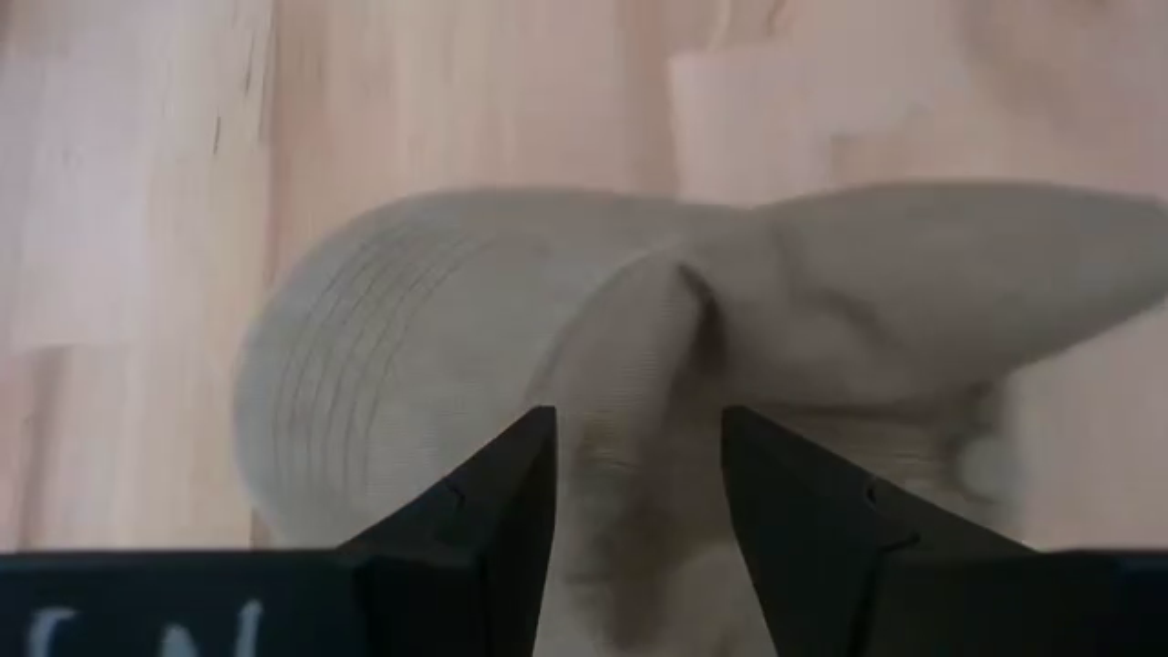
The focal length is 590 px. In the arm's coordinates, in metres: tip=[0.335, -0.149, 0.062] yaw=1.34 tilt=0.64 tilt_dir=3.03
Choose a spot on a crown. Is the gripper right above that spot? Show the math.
Crown: at (637, 365)
Going straight down, the gripper lands at: (644, 443)
Error right in the image ≈ -0.001 m
Error up in the image ≈ 0.015 m
Image right, in the arm's axes = (cos(yaw), sin(yaw)) = (cos(1.34), sin(1.34)) = (0.229, 0.973)
Image up, in the arm's axes = (-sin(yaw), cos(yaw)) = (-0.973, 0.229)
Move = error right * image right + error up * image up = -0.001 * (0.229, 0.973) + 0.015 * (-0.973, 0.229) = (-0.015, 0.002) m
New position = tip + move = (0.335, -0.149) + (-0.015, 0.002) = (0.320, -0.147) m
Distance to move = sqrt((-0.015)^2 + 0.002^2) = 0.015 m
Lined up (within 0.02 m)? 0.015 < 0.02, so yes
